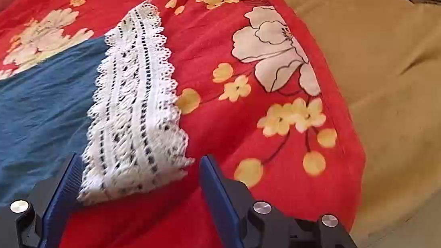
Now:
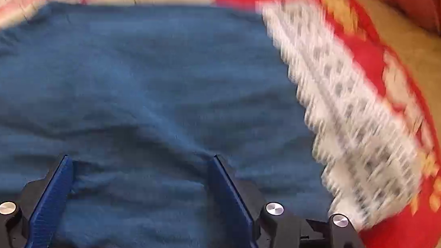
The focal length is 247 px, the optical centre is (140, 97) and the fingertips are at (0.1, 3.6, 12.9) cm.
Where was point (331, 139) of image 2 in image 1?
[100, 125]
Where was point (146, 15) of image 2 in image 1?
[37, 71]
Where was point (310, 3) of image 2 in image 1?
[149, 2]
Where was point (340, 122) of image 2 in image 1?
[110, 109]
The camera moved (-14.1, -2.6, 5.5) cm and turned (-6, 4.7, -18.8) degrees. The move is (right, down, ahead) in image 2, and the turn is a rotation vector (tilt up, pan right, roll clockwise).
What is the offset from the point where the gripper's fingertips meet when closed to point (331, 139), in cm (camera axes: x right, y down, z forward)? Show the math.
Same point in image 1: (100, 125)
Lens distortion: too large to triangulate
Depth ≈ 11.1 cm
Right of the camera ≈ 11.2 cm
Down from the camera ≈ 2.4 cm
From the fingertips = (right, down, depth) − fingertips = (11.2, 2.4, 11.1) − (0.1, 3.6, 12.9) = (11.1, -1.2, -1.8) cm
Between the fingers? no
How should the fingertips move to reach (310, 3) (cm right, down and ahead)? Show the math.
Same point in image 1: (149, 2)
Lens distortion: too large to triangulate
Depth ≈ 19.4 cm
Right of the camera ≈ 17.3 cm
Down from the camera ≈ -9.6 cm
From the fingertips = (right, down, depth) − fingertips = (17.3, -9.6, 19.4) − (0.1, 3.6, 12.9) = (17.2, -13.2, 6.5) cm
Between the fingers? no
